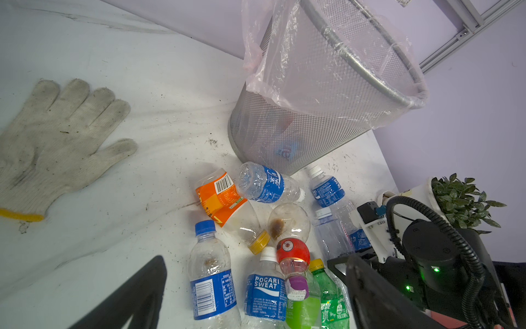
Operator: In this image, how far are the gripper's fingertips from the blue-capped bottle @ (x=216, y=312)? Measure in inches.
Robot: Close to 7.4 inches.
Operator: What is the Euclidean distance from the gripper fingertips to the white-capped bottle @ (x=262, y=185)? Measure in inches.
Robot: Something like 8.9 inches.
Operator: What horizontal-and-vertical displacement aligns the gripper with the blue label @ (x=212, y=289)? Measure in inches.
Robot: Shift it 2.2 inches to the left and 6.1 inches down.
Operator: Please report the left/right offset of the soiled glove @ (x=52, y=161) from the gripper. Measure in inches.
Robot: From here, 11.1 inches to the left.
Operator: How much reach is still needed along the approach axis to get level with the blue label @ (x=212, y=289)? Measure in inches.
Robot: 3.2 inches along the approach axis.
